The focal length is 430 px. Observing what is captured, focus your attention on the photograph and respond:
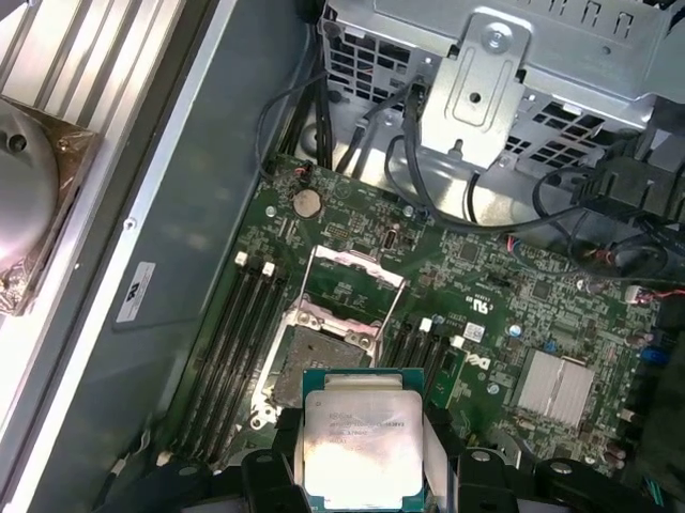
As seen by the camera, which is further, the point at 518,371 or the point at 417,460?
the point at 518,371

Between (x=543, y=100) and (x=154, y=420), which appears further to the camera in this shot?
(x=154, y=420)

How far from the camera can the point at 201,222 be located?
24.3cm

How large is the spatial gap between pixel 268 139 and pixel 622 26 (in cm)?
22.5

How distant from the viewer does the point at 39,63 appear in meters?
0.352

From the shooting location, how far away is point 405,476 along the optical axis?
0.152m

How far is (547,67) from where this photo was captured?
23.4 centimetres

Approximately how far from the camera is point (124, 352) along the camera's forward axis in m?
0.210

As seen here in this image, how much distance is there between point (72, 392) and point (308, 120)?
249mm

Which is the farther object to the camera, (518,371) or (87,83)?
(87,83)

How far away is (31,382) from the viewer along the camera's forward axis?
158 millimetres

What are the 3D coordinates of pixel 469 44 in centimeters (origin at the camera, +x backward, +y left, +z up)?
(-23.5, -7.2, 12.1)

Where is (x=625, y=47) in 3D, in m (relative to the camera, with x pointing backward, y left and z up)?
(-0.232, -0.158, 0.119)

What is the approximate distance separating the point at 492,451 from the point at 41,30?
451mm

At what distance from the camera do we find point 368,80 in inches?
11.61

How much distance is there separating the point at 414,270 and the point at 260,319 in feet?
0.382

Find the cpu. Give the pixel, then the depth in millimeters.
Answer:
(361, 444), 151 millimeters

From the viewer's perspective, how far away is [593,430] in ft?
0.973
